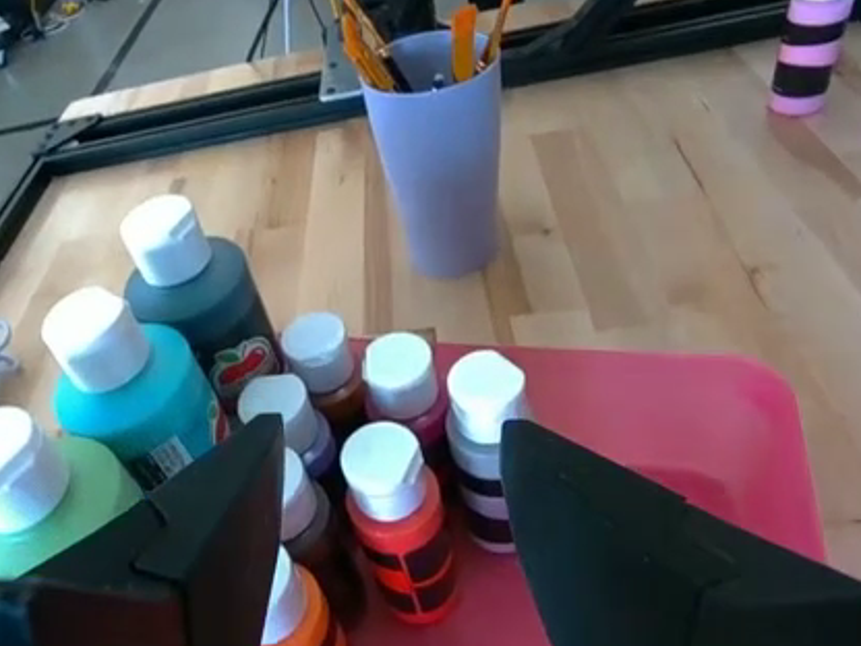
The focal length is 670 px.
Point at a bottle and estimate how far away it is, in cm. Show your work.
Location: (135, 402)
Edge pixels: (61, 426), (184, 341)
Apparent span = sqrt((184 - 61)^2 + (426 - 341)^2) = 150 px
True span: about 4.8 cm
Depth = focal length * true span / apparent span = 670 * 4.8 / 150 = 21.4 cm
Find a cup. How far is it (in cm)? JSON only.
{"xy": [435, 125], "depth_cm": 35.1}
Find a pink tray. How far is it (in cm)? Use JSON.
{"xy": [688, 415], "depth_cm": 28.1}
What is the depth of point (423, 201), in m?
0.39
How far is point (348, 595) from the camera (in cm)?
26.8
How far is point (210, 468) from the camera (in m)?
0.09
